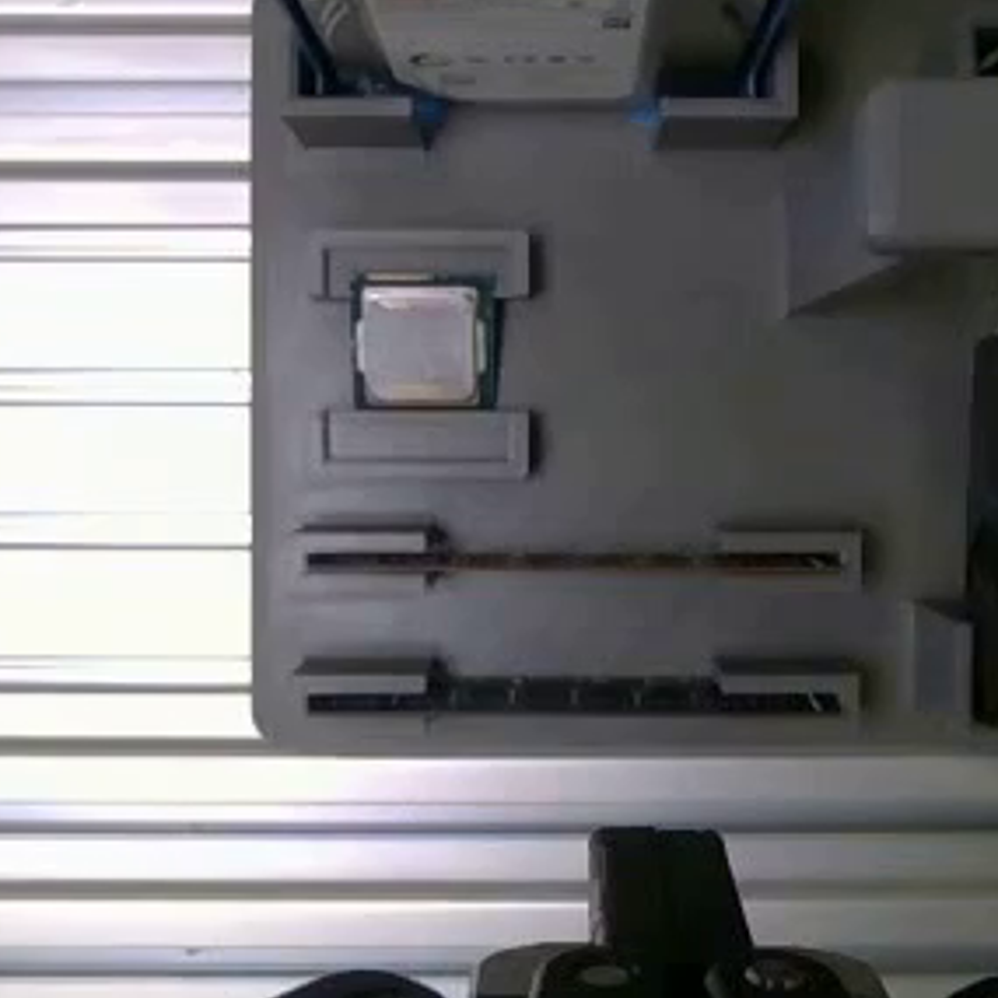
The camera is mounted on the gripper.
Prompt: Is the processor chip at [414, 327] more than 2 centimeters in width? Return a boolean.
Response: True

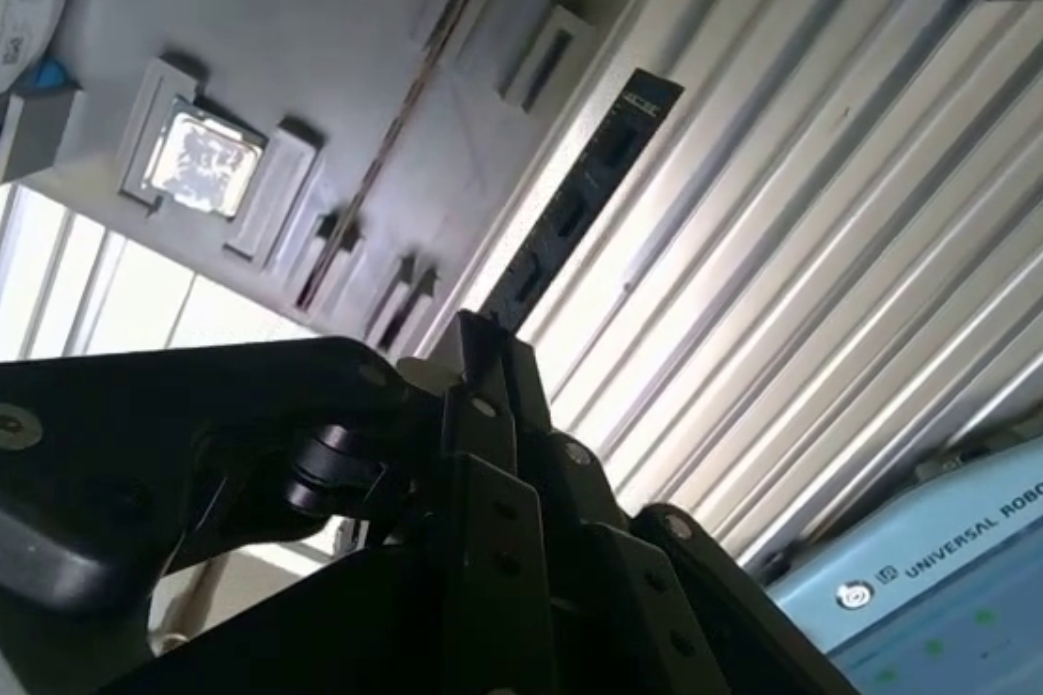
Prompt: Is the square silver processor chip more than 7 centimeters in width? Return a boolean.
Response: False

